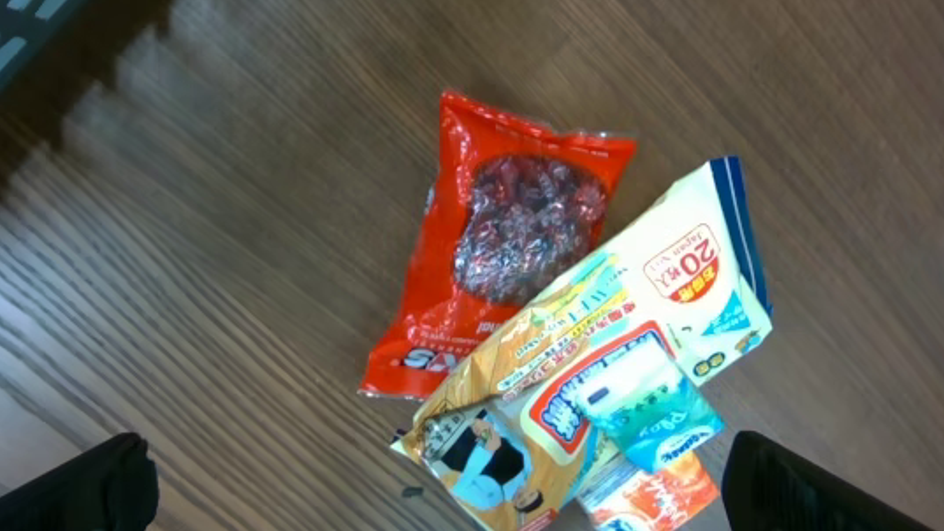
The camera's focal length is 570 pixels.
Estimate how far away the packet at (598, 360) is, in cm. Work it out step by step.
Physical size ≈ 20.0 cm
Edge pixels: (448, 490), (749, 231)
Size in the image = sqrt((749 - 448)^2 + (490 - 231)^2) = 397 px
Distance = focal length * physical size / size in the image = 570 * 20.0 / 397 = 28.7 cm
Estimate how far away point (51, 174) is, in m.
0.27
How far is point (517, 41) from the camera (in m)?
0.30
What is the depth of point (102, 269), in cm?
28.1
